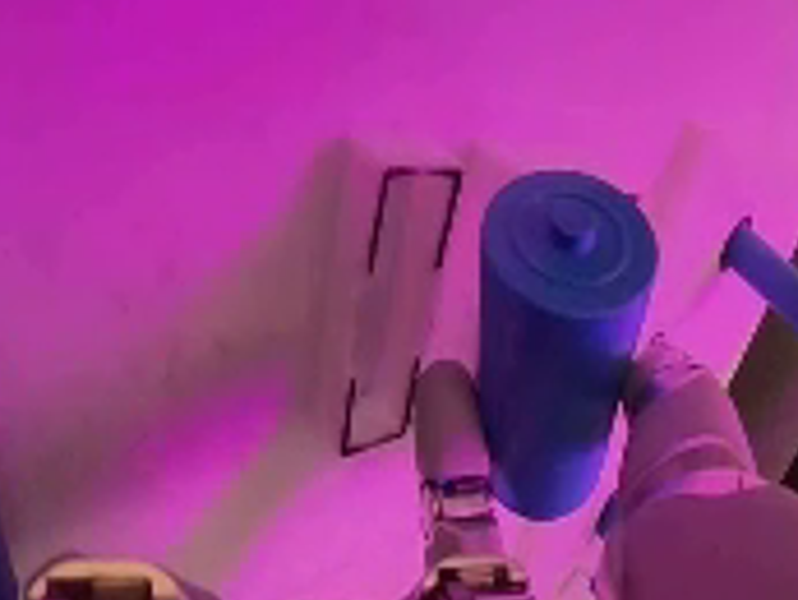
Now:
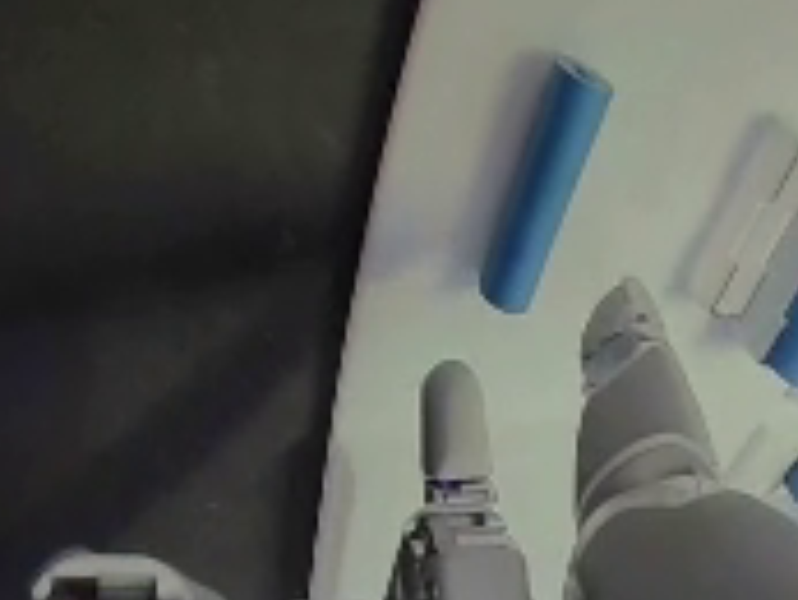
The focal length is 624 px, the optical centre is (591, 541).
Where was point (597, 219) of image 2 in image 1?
[103, 433]
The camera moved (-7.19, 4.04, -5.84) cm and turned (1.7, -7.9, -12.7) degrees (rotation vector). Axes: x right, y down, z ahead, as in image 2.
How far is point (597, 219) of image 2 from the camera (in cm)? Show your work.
Match in image 1: (103, 433)
Lens distortion: too large to triangulate
Depth by eye ≈ 16.3 cm
